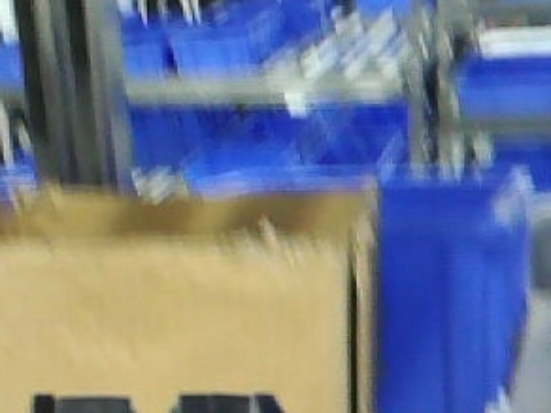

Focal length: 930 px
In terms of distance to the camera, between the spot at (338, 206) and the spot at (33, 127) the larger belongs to the spot at (33, 127).
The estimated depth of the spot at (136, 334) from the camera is 448 mm.
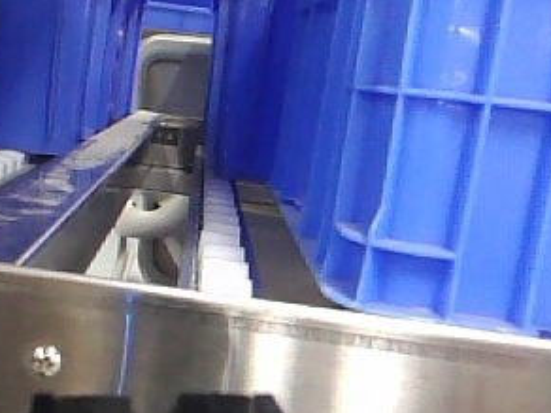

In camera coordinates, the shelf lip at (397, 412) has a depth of 282 mm.
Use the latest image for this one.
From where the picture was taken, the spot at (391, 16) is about 350 mm away.
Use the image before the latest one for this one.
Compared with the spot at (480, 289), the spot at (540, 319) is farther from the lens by 352 mm.
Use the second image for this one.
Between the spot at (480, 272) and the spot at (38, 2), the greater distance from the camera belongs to the spot at (38, 2).
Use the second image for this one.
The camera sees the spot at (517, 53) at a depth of 335 mm.
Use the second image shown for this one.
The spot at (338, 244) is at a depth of 365 mm.
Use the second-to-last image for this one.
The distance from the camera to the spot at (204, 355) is 446 mm.
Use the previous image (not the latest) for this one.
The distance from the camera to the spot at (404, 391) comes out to 761 mm.
